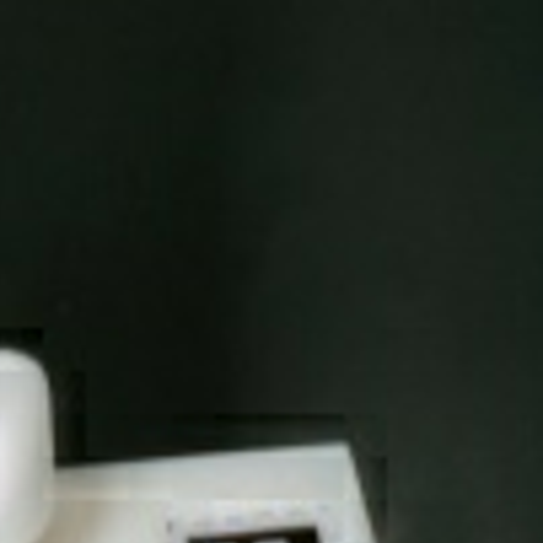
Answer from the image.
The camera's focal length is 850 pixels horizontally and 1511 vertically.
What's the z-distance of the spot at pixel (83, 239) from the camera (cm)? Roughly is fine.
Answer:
18 cm
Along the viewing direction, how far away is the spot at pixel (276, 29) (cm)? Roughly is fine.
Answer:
17 cm
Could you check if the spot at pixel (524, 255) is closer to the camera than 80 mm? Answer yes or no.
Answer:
no
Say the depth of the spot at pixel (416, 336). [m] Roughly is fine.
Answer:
0.19 m
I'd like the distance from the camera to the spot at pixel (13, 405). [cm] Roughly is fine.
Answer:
11 cm
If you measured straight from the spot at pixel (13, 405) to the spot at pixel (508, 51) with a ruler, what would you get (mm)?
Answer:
114 mm
